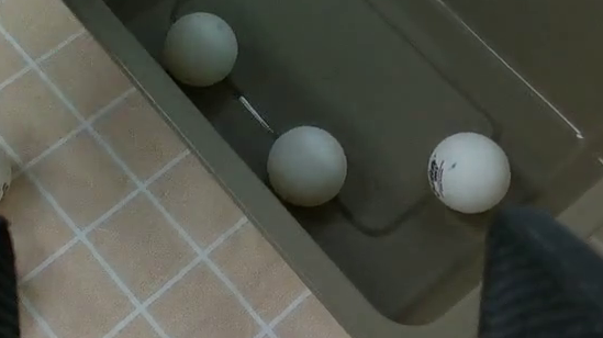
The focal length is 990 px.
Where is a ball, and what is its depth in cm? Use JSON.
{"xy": [303, 160], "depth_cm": 48.6}
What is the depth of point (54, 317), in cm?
47.5
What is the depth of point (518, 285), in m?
0.11
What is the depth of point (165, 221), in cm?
50.4
